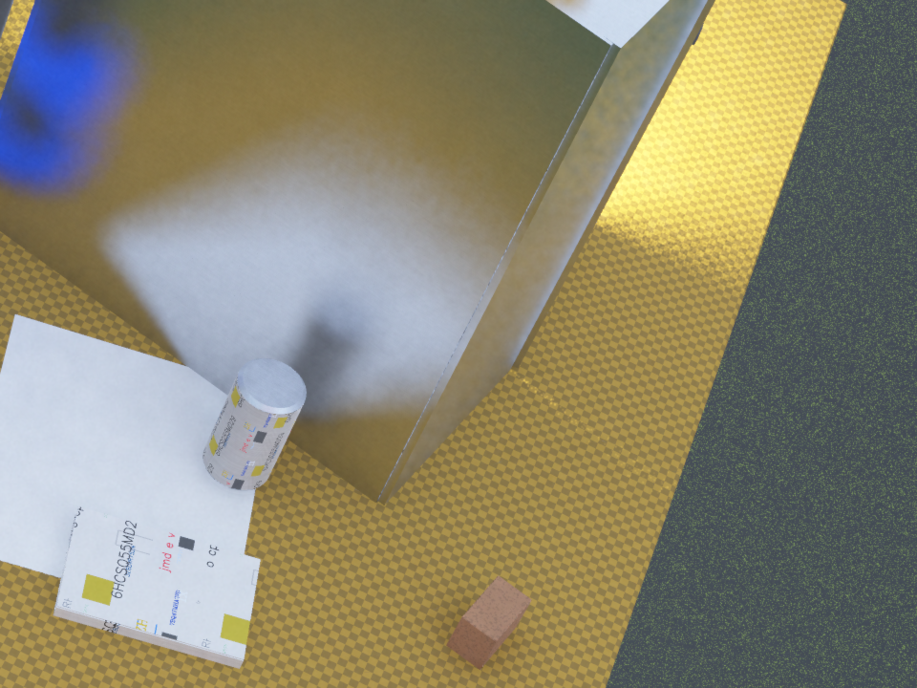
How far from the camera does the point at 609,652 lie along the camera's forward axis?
337.2 cm

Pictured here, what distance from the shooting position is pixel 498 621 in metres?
3.289

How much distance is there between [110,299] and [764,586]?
4.524 ft

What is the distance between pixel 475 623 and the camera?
3278mm

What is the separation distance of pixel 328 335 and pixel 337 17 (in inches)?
13.64

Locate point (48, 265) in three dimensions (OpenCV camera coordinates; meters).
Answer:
(-0.394, -0.076, 3.452)

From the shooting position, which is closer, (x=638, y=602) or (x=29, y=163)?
(x=29, y=163)

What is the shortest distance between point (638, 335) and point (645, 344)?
12 millimetres

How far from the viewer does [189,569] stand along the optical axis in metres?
3.249

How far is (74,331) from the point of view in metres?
3.409

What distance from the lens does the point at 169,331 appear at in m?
3.414

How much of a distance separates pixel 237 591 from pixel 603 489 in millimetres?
434

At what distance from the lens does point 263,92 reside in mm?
3188

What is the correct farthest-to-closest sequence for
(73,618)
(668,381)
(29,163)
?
(668,381)
(29,163)
(73,618)

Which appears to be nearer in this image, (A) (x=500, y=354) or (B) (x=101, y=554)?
(B) (x=101, y=554)

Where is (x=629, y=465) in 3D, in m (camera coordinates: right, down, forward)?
(0.168, 0.120, 3.539)

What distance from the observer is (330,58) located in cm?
312.6
